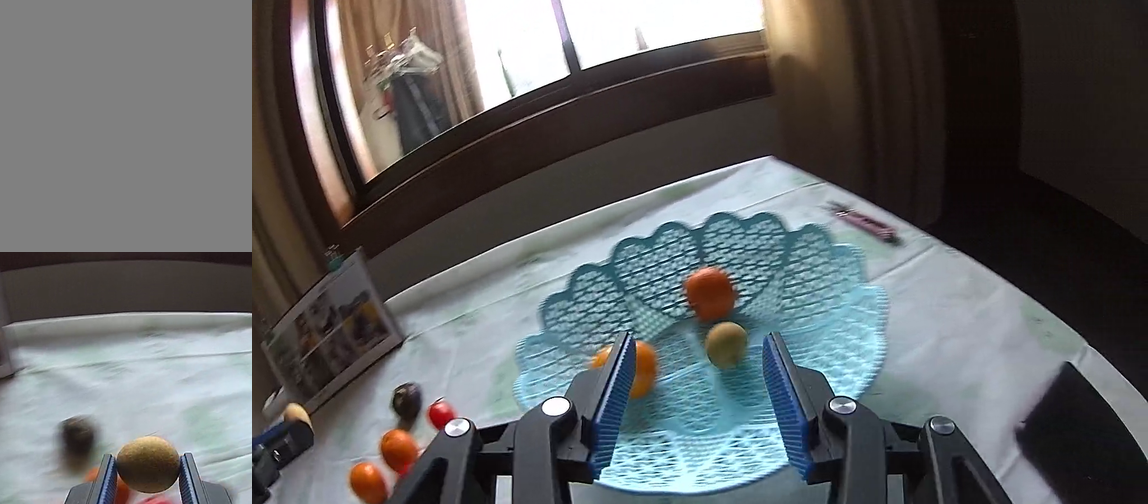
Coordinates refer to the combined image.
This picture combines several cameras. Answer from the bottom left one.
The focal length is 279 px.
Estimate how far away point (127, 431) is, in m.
0.29
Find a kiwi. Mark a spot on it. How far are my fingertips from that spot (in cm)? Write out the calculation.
Where the fingertips would meet: pixel (147, 464), depth ≈ 13.1 cm
Kiwi: pixel (148, 464), depth ≈ 11.1 cm
Forward = object depth − fingertip depth = 11.1 − 13.1 = -2.0 cm
Right of the fingertips ≈ 0.1 cm
Down from the fingertips ≈ -0.5 cm
Total distance = √(forward² + right² + down²) = √((-2.0)² + 0.1² + (-0.5)²) = 2.1 cm
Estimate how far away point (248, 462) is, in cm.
26.6
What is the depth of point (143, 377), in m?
0.36
